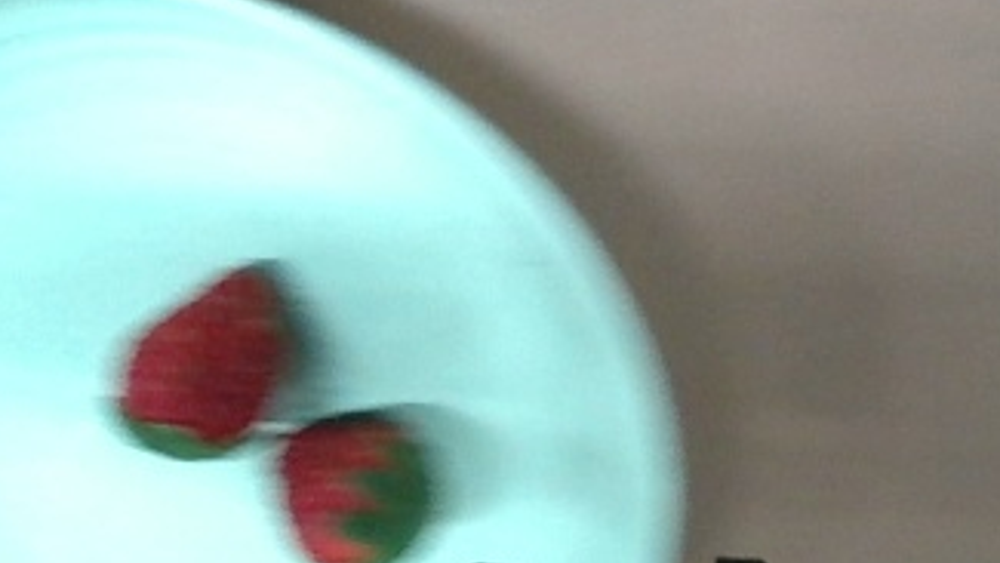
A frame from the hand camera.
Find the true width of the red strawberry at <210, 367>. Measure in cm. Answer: 3.3 centimeters.
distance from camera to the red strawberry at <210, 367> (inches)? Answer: 8.4 inches.
